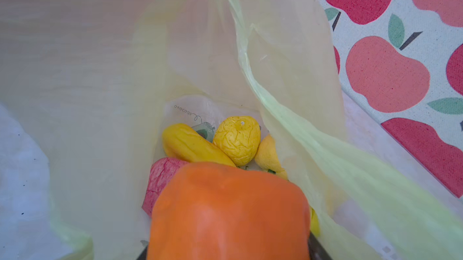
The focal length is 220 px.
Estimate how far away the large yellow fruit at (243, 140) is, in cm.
30.3
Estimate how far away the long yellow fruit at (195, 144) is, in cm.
30.2
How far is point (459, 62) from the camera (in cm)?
40.0
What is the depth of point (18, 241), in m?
0.225
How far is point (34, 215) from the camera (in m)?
0.243
